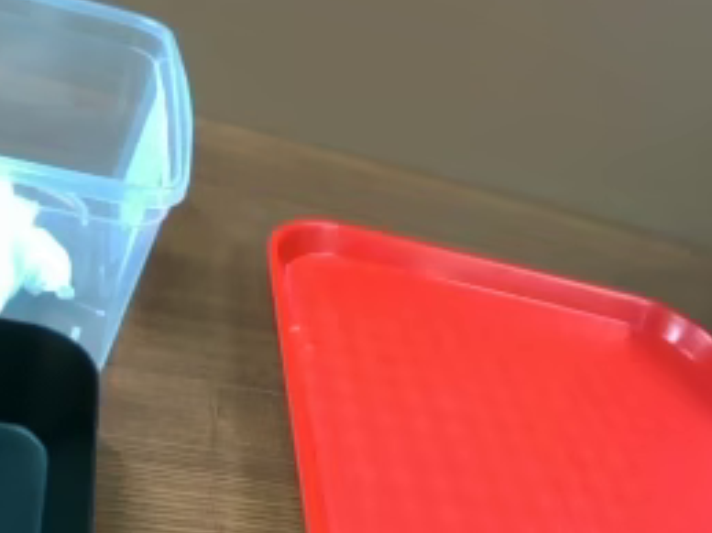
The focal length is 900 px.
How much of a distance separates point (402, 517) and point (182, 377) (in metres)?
0.108

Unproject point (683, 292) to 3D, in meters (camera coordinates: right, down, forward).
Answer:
(0.230, 0.018, 0.647)

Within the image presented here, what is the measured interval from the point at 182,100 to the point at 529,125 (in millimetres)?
350

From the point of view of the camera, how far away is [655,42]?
638 millimetres

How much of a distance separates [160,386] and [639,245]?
1.454 feet

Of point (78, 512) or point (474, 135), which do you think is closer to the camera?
point (78, 512)

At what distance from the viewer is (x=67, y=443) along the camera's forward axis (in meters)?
0.300

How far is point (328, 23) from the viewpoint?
0.583 meters

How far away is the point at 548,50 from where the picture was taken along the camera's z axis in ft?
2.048

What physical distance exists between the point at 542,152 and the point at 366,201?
0.163 meters

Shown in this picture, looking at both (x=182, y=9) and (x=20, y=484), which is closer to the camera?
(x=20, y=484)

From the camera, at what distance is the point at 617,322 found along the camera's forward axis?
0.570 meters

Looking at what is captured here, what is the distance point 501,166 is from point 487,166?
0.035 feet

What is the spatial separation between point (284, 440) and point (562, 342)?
0.214 meters

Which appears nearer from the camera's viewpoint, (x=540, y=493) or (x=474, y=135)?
(x=540, y=493)

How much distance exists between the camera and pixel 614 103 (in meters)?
0.659

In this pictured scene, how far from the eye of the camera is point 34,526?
287mm

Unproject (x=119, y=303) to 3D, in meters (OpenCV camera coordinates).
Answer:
(-0.093, 0.014, 0.345)

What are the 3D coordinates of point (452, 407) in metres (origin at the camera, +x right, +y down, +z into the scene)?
(0.045, 0.067, 0.429)

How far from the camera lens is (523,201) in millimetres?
682

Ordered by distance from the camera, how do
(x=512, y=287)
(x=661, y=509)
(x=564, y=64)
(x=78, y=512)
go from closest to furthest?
(x=78, y=512)
(x=661, y=509)
(x=512, y=287)
(x=564, y=64)

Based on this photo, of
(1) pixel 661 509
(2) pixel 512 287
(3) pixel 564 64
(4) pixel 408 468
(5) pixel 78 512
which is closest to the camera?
(5) pixel 78 512

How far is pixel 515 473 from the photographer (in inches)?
15.96
